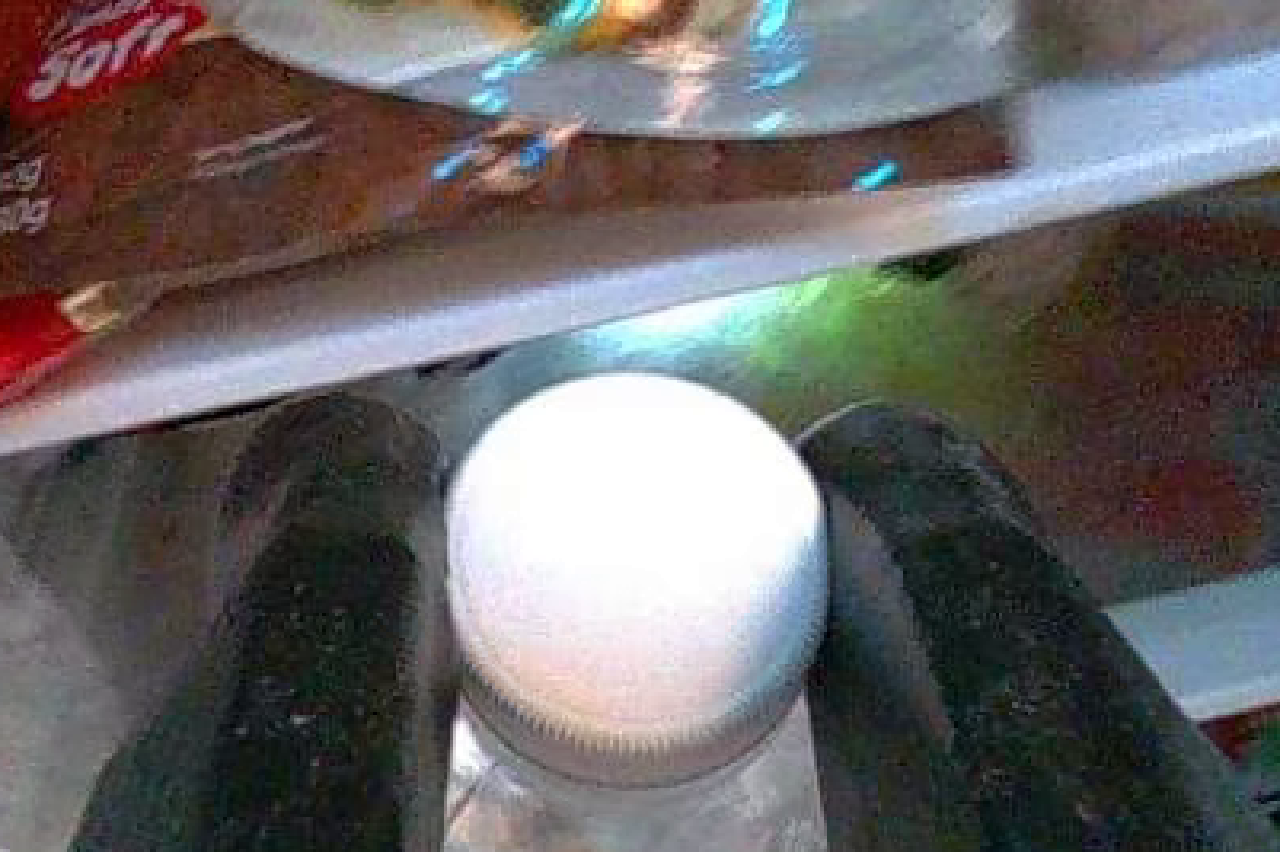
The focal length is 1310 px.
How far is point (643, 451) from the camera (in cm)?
9.1
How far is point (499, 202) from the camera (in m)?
0.19
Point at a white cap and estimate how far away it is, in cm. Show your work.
Location: (636, 528)
Edges: (636, 374), (636, 783)
Apparent size = 783 - 374 = 409 px
Actual size ≈ 2.8 cm
Distance = focal length * actual size / apparent size = 1310 * 2.8 / 409 = 9.0 cm
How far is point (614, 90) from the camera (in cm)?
19.0
